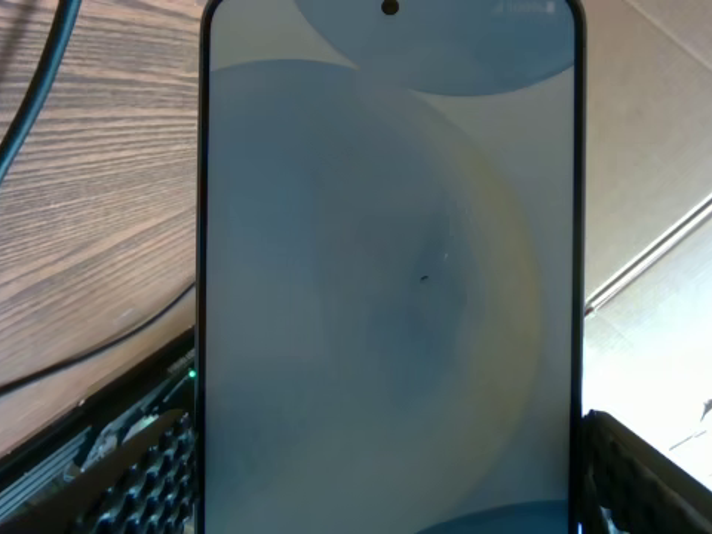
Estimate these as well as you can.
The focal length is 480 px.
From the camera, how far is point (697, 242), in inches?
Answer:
29.1 inches.
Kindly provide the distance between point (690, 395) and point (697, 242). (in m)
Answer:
0.286 metres.
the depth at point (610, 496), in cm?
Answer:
8.8 centimetres.
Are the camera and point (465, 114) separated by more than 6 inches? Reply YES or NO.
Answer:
NO.
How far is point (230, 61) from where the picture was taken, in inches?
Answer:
3.6 inches.
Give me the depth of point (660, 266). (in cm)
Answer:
77.1 centimetres.
